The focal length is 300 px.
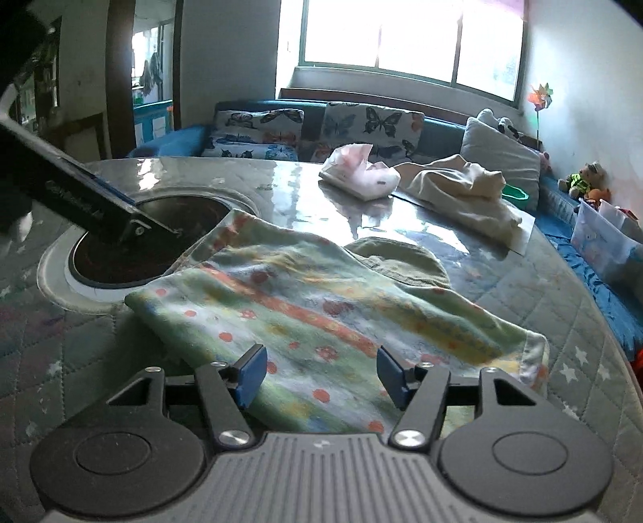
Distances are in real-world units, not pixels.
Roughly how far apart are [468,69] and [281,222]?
2881 mm

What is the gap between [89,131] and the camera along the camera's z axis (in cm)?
206.9

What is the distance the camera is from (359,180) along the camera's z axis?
447 millimetres

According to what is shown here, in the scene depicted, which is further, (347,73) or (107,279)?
(347,73)

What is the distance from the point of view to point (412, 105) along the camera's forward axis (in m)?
2.020

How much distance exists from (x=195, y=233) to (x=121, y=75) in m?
2.989

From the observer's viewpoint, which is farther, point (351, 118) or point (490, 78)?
point (490, 78)

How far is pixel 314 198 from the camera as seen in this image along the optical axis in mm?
453

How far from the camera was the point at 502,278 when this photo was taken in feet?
1.051

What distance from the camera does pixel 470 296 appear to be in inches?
11.33

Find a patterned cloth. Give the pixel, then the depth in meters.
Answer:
(322, 314), 0.214 meters

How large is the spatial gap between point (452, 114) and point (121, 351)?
8.404 ft

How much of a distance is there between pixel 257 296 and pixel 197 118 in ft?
7.663

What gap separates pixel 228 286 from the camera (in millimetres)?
233

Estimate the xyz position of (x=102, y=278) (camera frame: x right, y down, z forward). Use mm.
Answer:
(-244, 4, 264)

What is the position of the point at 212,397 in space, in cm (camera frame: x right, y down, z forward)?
(-3.0, 3.3, 7.2)

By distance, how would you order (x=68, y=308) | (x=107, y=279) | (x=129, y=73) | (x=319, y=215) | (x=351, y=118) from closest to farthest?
(x=68, y=308), (x=107, y=279), (x=319, y=215), (x=351, y=118), (x=129, y=73)

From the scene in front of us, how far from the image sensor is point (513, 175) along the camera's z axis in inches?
61.20
